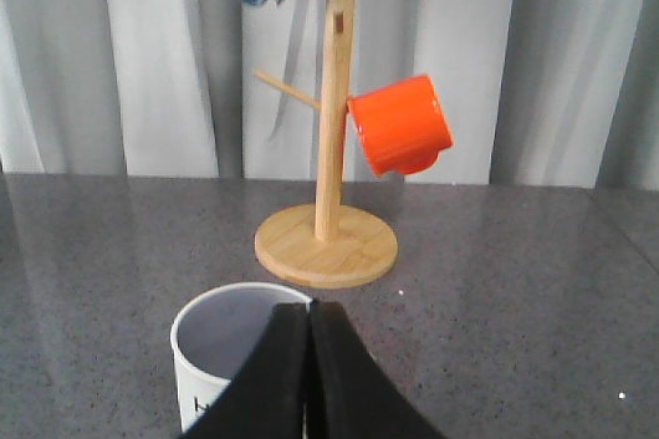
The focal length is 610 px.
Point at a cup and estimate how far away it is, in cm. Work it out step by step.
Pixel: (399, 120)
Endpoints: (361, 142), (443, 113)
Size in pixels = √((443 − 361)² + (142 − 113)²) = 87 px
Real size ≈ 6.7 cm
Depth = focal length × real size ÷ size in pixels = 610 × 6.7 ÷ 87 = 47.0 cm
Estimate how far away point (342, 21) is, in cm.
45.8
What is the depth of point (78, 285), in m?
0.505
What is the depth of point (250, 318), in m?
0.358
